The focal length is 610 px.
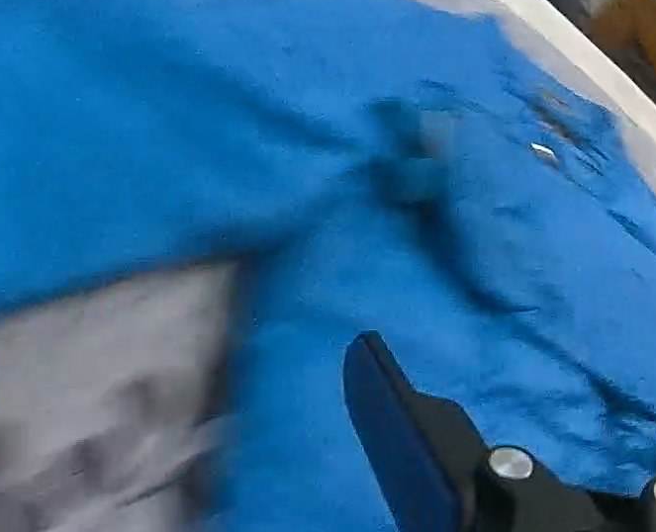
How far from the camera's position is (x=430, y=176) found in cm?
25.9

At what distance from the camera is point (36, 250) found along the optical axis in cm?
17.0

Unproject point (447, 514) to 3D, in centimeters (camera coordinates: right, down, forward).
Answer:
(1.8, 3.4, 7.9)

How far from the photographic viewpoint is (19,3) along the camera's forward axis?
0.200 m

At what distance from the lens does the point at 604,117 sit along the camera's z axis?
517 mm

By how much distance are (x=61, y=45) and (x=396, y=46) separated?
216mm

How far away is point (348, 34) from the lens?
0.327 metres

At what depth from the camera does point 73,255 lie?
0.582 feet

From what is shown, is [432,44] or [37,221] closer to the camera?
[37,221]

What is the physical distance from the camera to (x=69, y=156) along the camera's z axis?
18.6 centimetres

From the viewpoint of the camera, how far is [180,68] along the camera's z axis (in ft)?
0.715

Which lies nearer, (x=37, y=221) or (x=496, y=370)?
(x=37, y=221)

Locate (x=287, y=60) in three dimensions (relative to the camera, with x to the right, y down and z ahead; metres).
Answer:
(-0.016, -0.089, 0.254)

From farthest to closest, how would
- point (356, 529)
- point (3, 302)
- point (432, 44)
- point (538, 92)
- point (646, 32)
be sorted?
point (646, 32)
point (538, 92)
point (432, 44)
point (356, 529)
point (3, 302)

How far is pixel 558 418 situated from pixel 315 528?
0.491 ft

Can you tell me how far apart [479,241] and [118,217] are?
0.153 m

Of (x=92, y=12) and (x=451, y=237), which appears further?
(x=451, y=237)

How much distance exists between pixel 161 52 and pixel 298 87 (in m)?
0.059

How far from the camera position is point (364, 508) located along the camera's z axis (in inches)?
7.54

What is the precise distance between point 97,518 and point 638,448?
0.991 feet

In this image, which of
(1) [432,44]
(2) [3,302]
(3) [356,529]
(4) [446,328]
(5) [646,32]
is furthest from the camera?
(5) [646,32]

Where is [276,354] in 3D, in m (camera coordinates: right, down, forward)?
(-0.016, 0.029, 0.201)

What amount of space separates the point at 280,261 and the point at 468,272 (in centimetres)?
9.0
